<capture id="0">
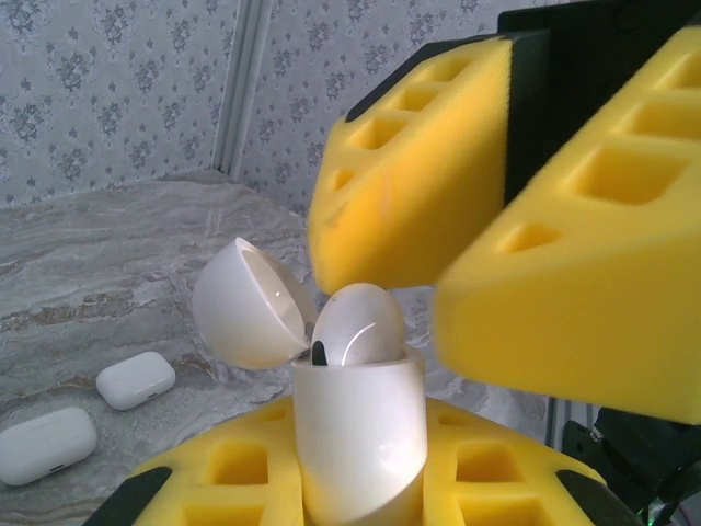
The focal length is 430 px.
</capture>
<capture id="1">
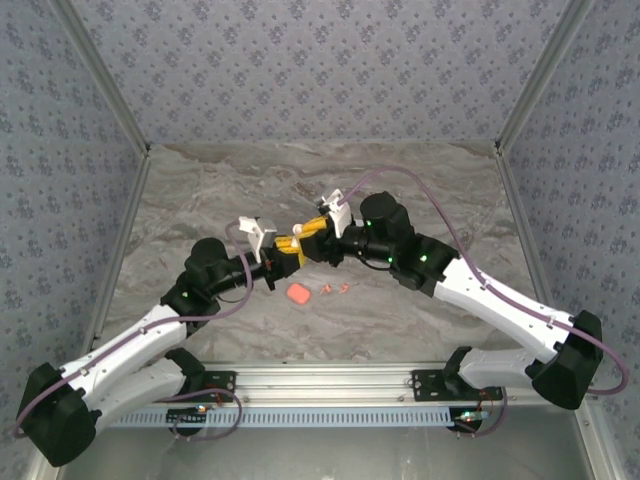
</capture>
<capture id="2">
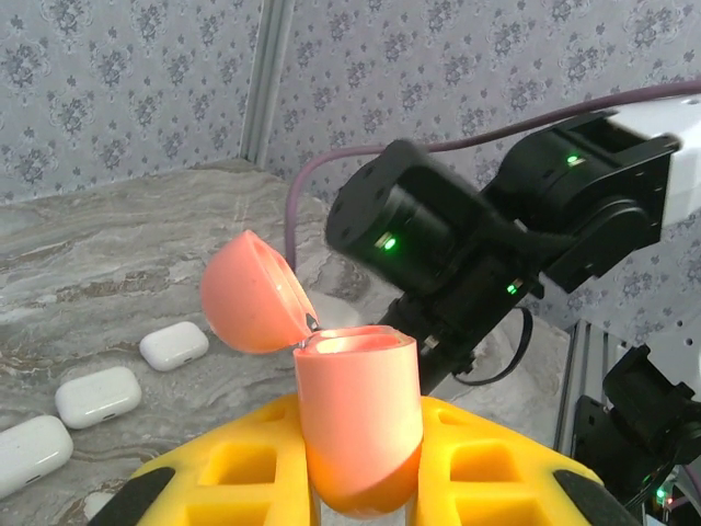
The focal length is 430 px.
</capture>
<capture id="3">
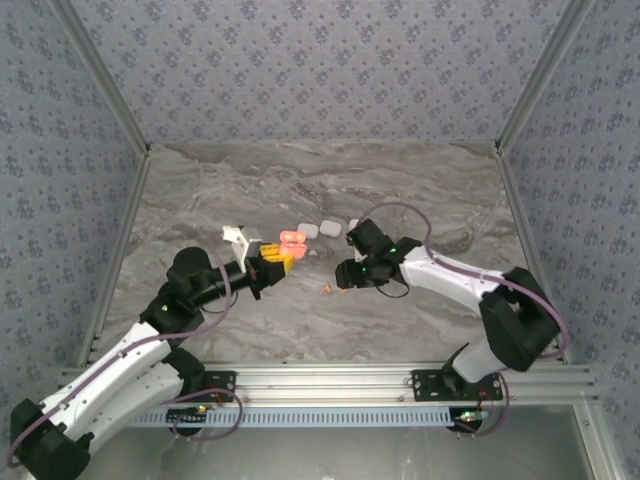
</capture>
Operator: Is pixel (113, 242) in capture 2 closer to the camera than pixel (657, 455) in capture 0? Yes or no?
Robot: no
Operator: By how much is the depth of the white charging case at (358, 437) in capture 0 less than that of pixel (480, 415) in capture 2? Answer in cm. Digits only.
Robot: 42.0
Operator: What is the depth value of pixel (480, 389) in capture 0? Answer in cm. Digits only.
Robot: 54.1
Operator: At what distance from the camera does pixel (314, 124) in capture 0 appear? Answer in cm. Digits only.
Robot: 80.3
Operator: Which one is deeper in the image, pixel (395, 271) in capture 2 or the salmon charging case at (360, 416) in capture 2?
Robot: pixel (395, 271) in capture 2
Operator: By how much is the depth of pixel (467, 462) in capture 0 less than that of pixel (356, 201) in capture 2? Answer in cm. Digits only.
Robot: 16.6
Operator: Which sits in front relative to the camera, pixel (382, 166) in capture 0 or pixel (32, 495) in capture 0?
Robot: pixel (382, 166) in capture 0
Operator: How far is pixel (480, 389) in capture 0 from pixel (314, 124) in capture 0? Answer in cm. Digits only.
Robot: 54.6
